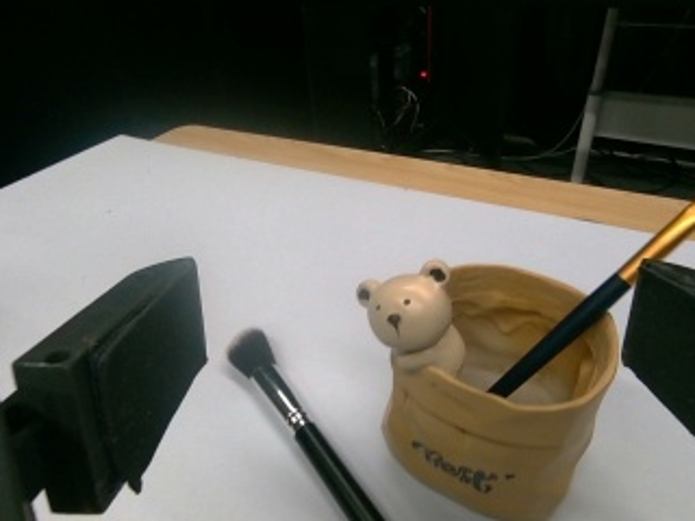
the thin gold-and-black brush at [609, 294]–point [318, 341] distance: 16.4 cm
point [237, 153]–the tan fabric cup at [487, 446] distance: 48.7 cm
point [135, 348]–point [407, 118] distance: 193.7 cm
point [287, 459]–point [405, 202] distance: 23.8 cm
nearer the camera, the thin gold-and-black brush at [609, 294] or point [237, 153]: the thin gold-and-black brush at [609, 294]
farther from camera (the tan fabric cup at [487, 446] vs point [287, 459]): point [287, 459]
